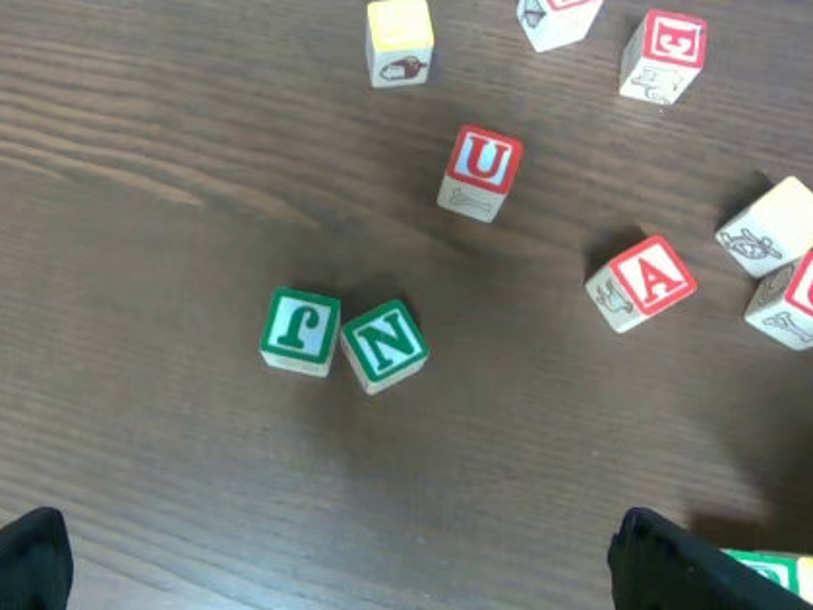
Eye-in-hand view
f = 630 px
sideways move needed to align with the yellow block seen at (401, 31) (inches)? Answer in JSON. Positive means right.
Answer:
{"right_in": 1.3}
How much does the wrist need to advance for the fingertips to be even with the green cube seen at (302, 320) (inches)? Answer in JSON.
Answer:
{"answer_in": 6.9}
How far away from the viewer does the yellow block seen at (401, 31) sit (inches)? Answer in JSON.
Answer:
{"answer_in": 12.3}
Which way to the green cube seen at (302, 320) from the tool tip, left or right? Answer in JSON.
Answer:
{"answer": "left"}
